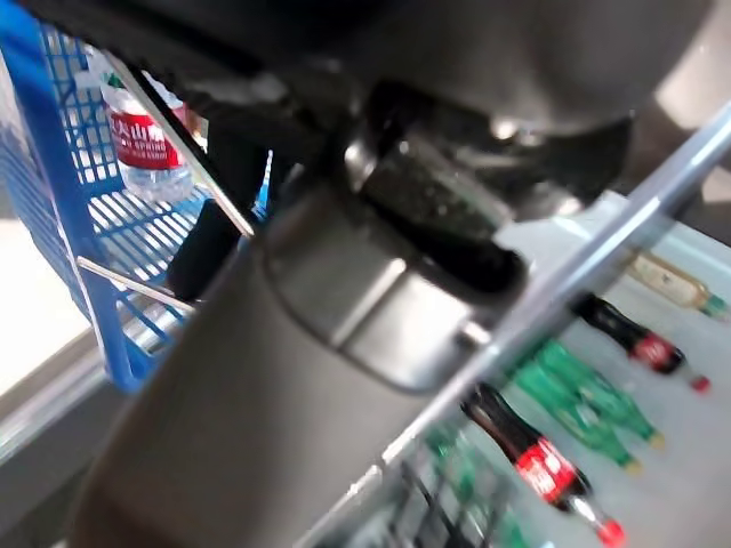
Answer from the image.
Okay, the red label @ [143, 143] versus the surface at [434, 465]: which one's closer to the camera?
the red label @ [143, 143]
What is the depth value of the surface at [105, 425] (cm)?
~66.2 cm
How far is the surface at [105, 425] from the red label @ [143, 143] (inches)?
~24.4 in
